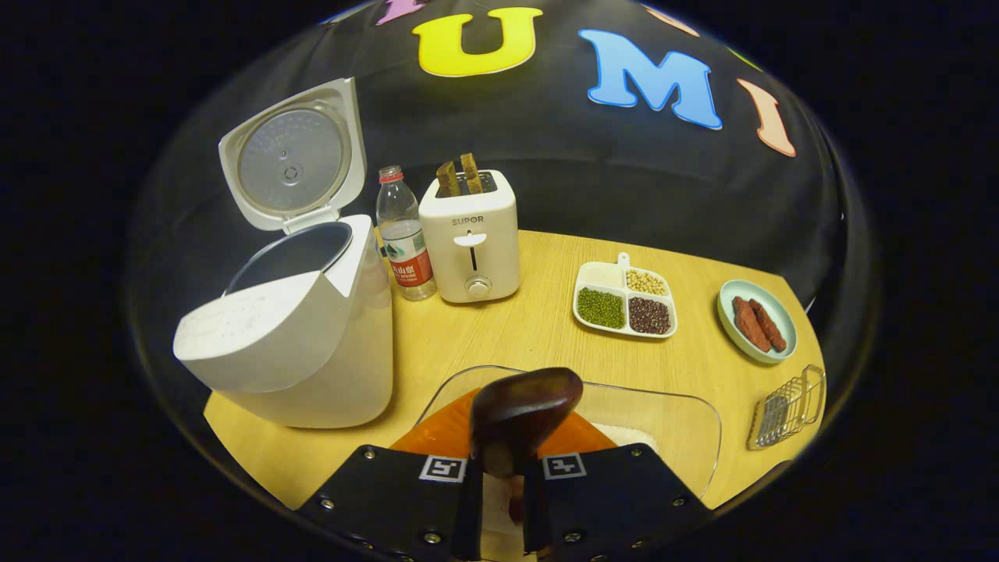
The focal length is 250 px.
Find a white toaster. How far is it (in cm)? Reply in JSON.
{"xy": [470, 219], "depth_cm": 26.9}
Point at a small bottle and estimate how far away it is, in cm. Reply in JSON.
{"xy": [396, 209], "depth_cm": 28.1}
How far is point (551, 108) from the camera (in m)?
0.398
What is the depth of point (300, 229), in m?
0.285
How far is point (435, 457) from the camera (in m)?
0.070
